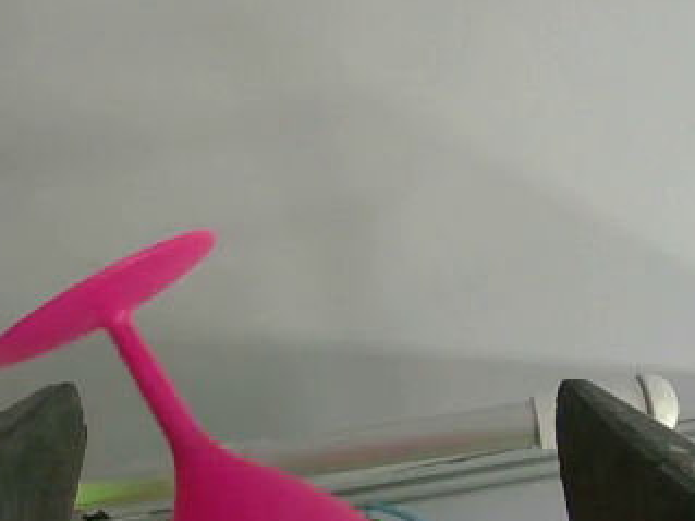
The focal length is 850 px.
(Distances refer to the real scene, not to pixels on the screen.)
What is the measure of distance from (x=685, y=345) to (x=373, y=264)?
335mm

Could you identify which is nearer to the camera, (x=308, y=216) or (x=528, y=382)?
(x=308, y=216)

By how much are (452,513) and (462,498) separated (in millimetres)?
22

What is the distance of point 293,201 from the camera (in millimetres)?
572

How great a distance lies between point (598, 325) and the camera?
0.74 meters

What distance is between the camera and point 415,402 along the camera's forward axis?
81.7cm

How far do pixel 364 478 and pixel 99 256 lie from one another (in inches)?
18.95

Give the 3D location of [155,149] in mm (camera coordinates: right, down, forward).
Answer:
(-118, -68, 522)

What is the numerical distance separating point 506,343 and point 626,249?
143 millimetres

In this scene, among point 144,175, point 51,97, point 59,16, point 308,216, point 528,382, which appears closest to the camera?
point 59,16

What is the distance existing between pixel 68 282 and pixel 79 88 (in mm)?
181

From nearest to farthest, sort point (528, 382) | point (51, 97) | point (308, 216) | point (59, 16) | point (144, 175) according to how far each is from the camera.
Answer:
1. point (59, 16)
2. point (51, 97)
3. point (144, 175)
4. point (308, 216)
5. point (528, 382)

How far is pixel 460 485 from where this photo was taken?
3.149ft

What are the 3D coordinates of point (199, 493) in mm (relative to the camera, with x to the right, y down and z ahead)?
(-41, 65, 232)

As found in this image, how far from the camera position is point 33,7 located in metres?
0.44

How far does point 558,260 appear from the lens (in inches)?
25.98

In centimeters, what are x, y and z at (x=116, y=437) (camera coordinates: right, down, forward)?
(-22.5, 17.2, 81.5)

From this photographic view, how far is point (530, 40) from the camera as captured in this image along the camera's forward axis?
0.49 meters

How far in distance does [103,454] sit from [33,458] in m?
0.77

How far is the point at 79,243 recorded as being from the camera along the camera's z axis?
58.2 centimetres

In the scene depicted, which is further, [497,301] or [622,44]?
[497,301]

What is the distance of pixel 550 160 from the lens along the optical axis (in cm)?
57.0

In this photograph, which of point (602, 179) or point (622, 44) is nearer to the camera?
point (622, 44)
